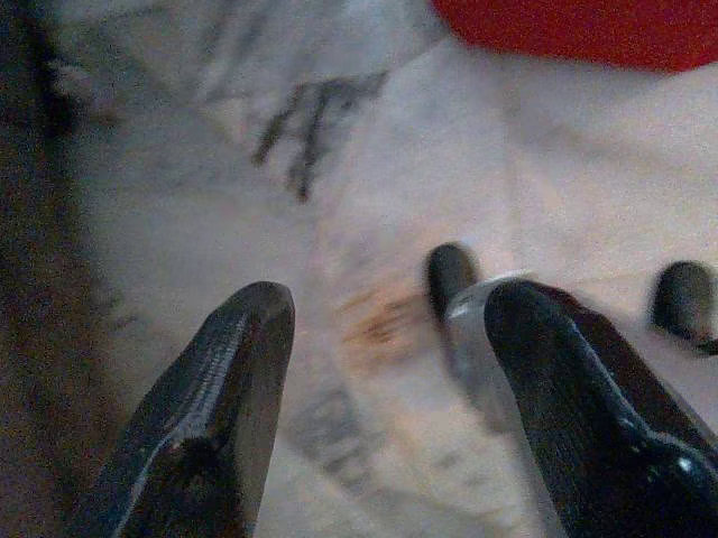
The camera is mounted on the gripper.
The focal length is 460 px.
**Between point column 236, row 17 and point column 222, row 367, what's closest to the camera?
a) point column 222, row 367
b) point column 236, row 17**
a

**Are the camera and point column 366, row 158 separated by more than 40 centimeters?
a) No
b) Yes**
b

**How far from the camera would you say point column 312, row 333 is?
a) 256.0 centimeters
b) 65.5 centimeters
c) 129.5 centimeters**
b

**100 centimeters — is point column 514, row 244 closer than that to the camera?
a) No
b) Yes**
b

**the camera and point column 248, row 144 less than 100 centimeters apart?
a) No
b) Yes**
b

